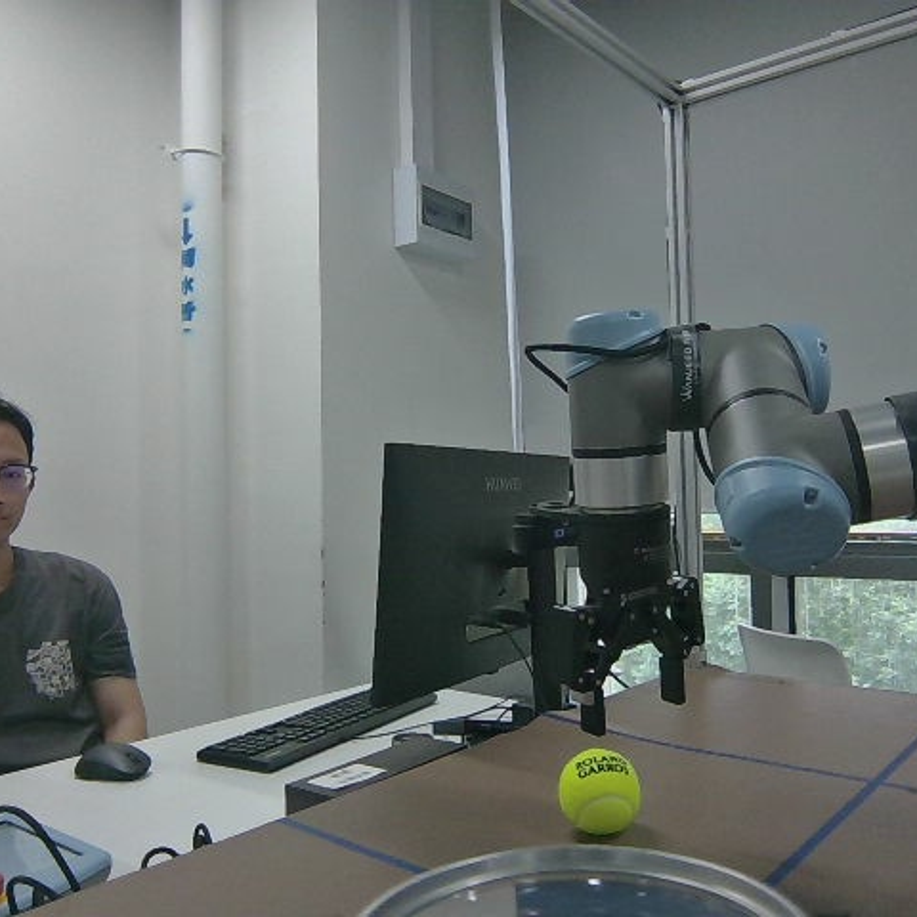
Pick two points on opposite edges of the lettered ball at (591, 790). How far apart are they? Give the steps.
Actual size ≈ 6.6 cm
Edges: (558, 790), (639, 790)
Size in the image = 639 - 558 = 81 px
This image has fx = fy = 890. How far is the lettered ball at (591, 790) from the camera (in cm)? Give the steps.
Distance = focal length * actual size / size in the image = 890 * 6.6 / 81 = 72.5 cm
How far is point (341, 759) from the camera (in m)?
1.29
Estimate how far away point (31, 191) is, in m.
2.49
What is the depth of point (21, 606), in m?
1.55
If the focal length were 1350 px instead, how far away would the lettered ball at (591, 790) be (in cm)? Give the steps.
Distance = focal length * actual size / size in the image = 1350 * 6.6 / 81 = 110.0 cm
